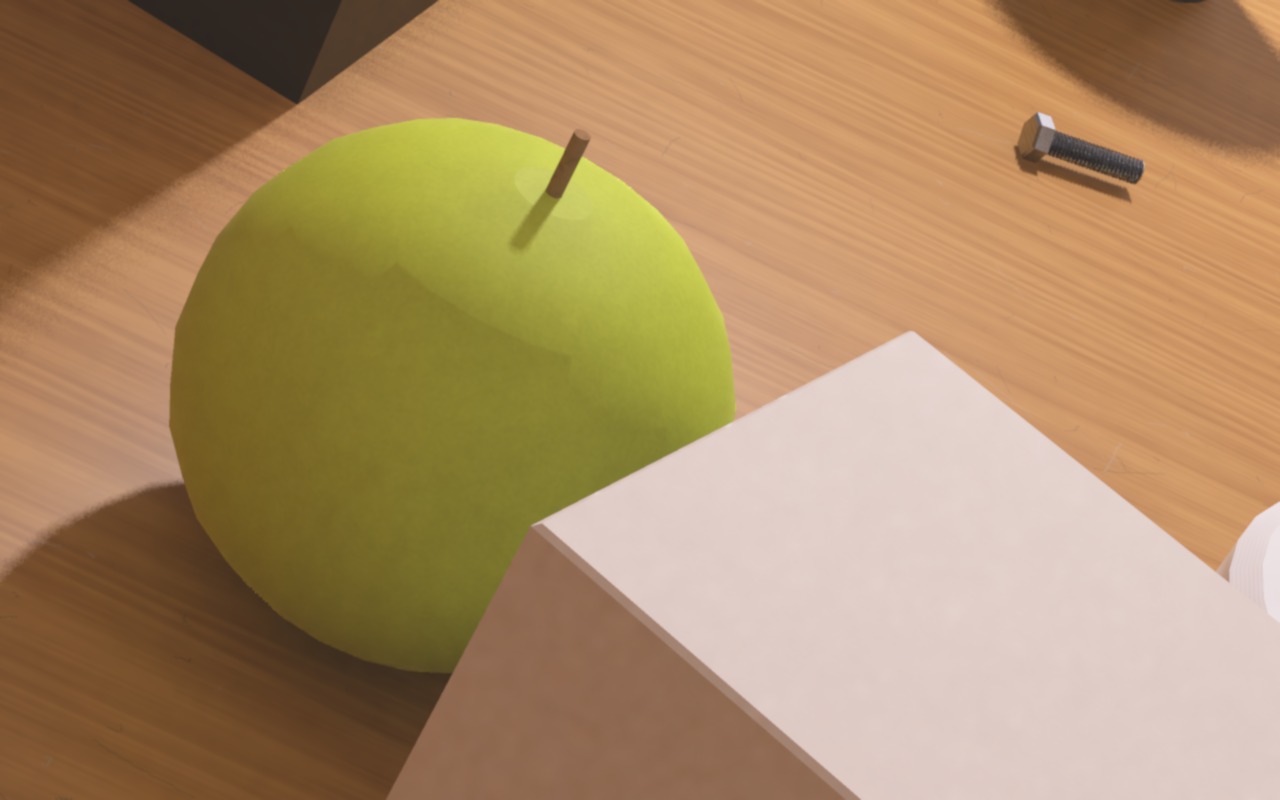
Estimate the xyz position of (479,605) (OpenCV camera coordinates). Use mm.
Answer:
(-22, 28, 405)

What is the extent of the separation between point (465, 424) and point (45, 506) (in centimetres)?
7.8

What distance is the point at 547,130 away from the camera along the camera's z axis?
584mm

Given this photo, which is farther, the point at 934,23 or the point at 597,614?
the point at 934,23

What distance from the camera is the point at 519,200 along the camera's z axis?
40.8 centimetres

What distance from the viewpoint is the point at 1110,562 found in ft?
1.273

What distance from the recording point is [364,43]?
0.572 meters

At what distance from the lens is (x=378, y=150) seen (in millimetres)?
415

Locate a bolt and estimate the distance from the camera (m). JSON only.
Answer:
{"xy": [1075, 151], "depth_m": 0.663}

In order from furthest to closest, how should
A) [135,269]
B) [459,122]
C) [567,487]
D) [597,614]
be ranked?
[135,269] > [459,122] > [567,487] > [597,614]

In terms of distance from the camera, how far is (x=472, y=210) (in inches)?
15.91

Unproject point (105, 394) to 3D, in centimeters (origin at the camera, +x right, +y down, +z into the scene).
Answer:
(-8.3, -0.1, 46.2)

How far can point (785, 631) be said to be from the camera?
347mm

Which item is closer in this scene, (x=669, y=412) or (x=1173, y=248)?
(x=669, y=412)

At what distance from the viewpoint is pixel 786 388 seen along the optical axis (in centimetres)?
54.7

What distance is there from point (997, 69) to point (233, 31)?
21.4cm

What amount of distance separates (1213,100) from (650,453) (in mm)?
365

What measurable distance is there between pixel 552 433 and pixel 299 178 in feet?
0.177
